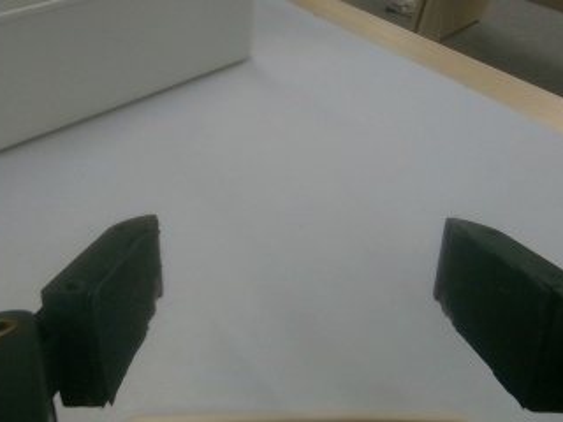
1. Measure the straight-line distance from the surface at 257,29 to the surface at 299,141. [inches]
7.6
2. What's the range from the camera to the surface at 113,57, in inches?
11.3
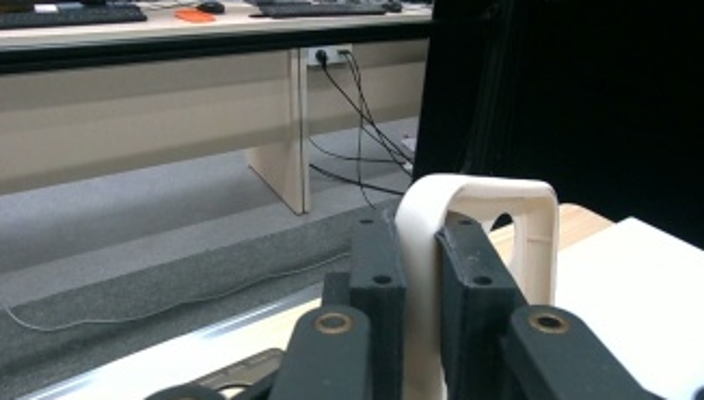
3. Measure the straight-line distance from the surface at 687,308 to the surface at 638,200. [inches]
30.1
4. What's the range from the camera to the surface at 653,200, in inches?
43.6
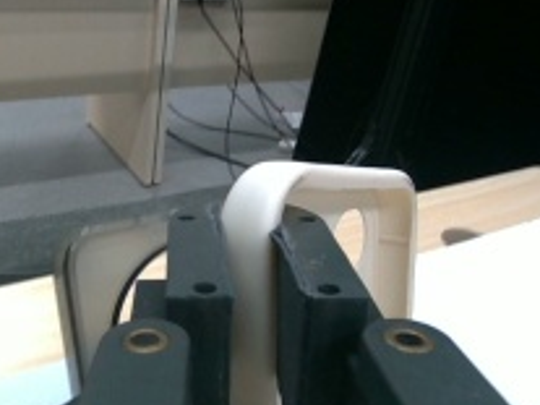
5. Measure the straight-line distance from the surface at 504,126 to the surface at 74,181. [inches]
48.7
6. What's the range from the camera to the surface at 220,401, in inches?
3.2
